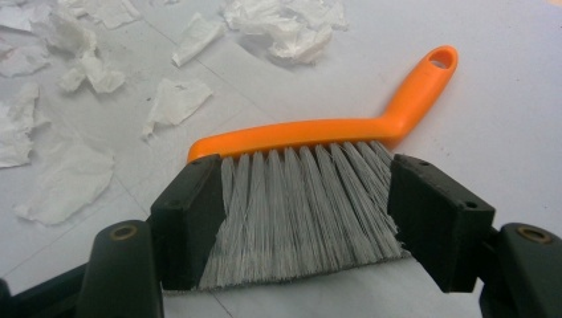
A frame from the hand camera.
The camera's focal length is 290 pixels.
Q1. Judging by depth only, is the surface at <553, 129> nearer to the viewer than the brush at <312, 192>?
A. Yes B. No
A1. B

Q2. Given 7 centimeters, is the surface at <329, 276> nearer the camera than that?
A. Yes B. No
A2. B

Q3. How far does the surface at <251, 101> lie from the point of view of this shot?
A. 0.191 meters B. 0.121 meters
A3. A

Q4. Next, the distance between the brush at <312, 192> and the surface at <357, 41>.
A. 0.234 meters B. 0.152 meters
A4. B

